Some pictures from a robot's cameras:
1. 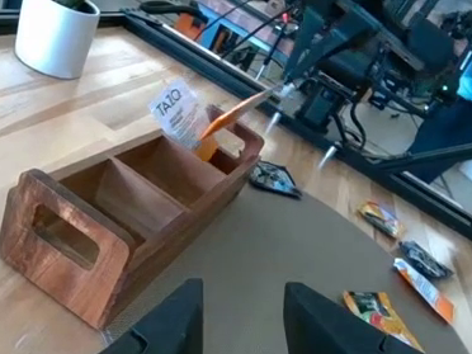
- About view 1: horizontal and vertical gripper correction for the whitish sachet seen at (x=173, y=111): 4.6 centimeters left / 3.2 centimeters up
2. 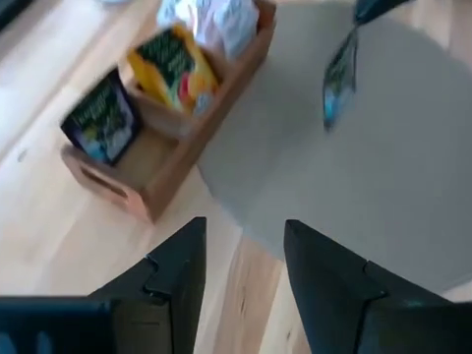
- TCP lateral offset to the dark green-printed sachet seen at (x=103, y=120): 10.5 centimeters left
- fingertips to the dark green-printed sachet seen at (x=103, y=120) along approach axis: 15.4 centimeters
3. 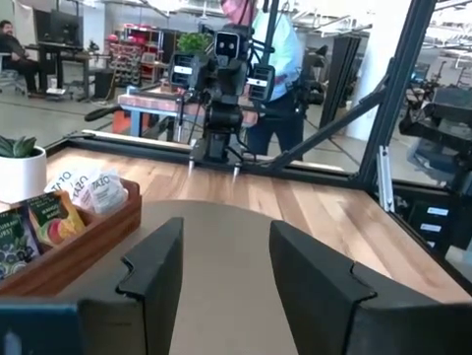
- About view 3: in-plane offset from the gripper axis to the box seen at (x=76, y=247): 14.8 centimeters left / 12.7 centimeters down
